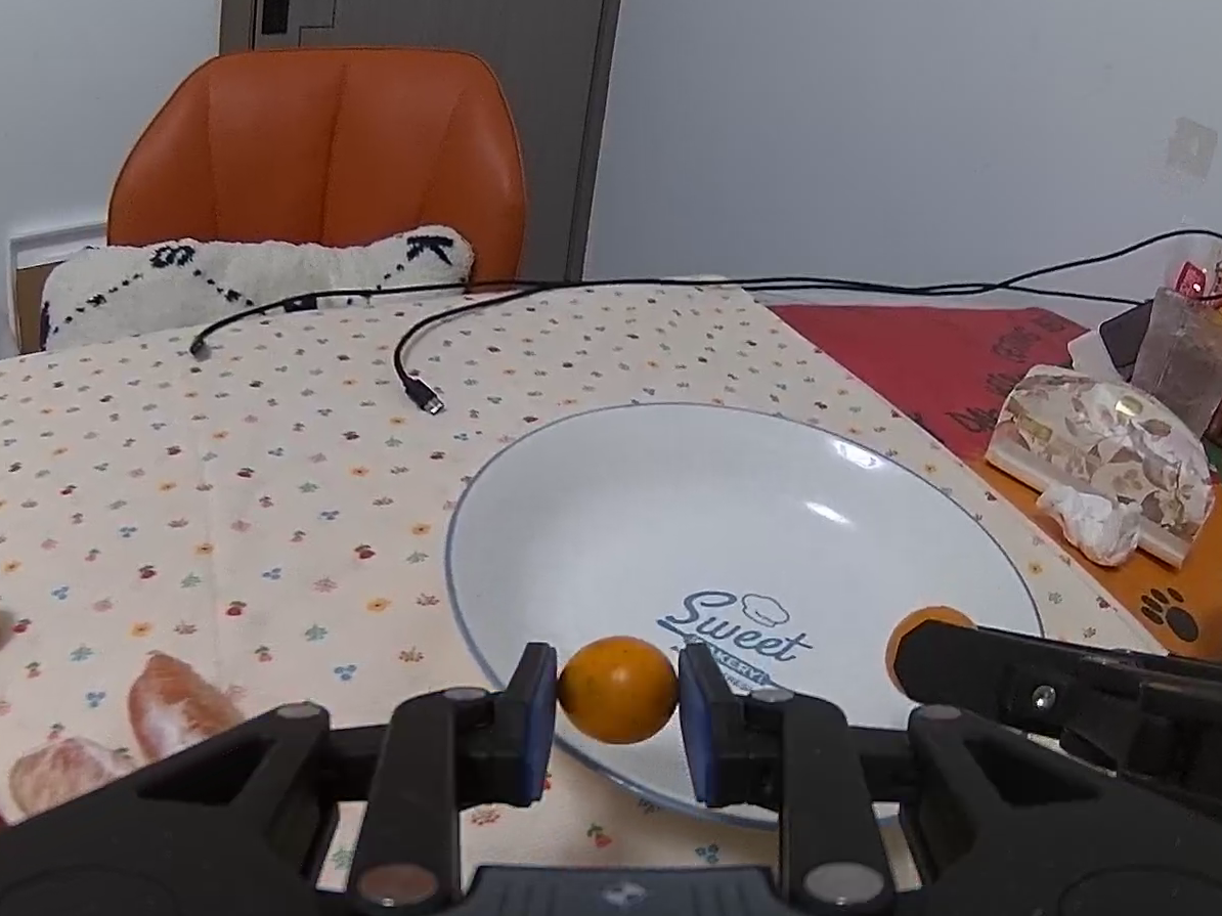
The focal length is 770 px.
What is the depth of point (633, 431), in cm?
31.2
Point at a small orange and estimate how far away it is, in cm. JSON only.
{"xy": [620, 691], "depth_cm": 13.9}
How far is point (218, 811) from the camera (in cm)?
6.5
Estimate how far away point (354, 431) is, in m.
0.34
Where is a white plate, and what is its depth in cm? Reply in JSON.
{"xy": [774, 542], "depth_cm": 30.3}
